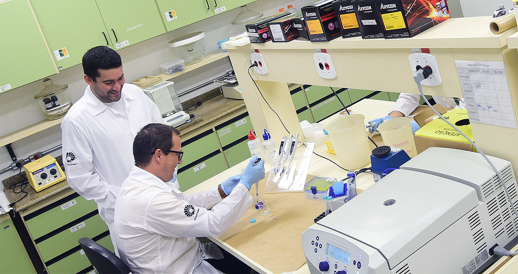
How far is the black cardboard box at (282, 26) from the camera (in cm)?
186.3
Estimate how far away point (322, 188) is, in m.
1.618
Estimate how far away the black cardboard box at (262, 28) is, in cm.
203.1
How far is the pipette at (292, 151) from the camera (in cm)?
208.2
